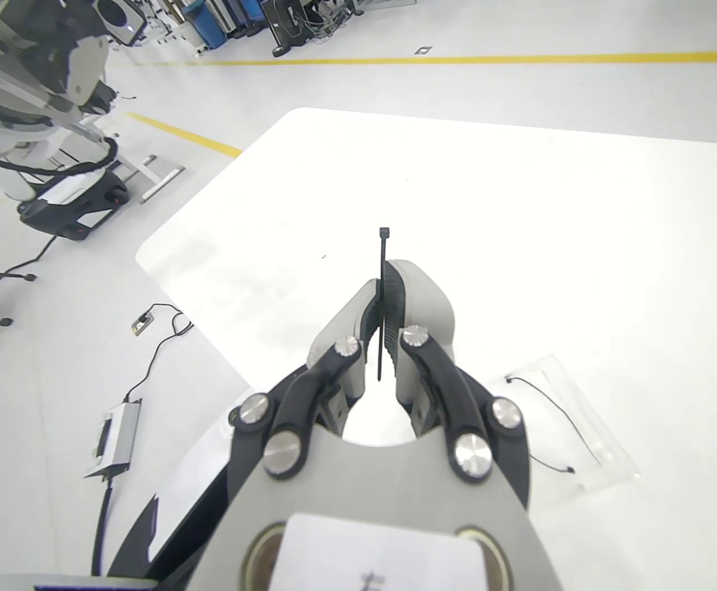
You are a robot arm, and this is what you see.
The spot at column 659, row 99 — depth (cm)? Format: JSON
Answer: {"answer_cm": 123.8}
The spot at column 618, row 204 — depth (cm)? Format: JSON
Answer: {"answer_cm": 32.8}
The spot at column 291, row 430 — depth (cm)? Format: JSON
Answer: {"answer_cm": 6.3}
The spot at column 158, row 247 — depth (cm)? Format: JSON
Answer: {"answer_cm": 56.6}
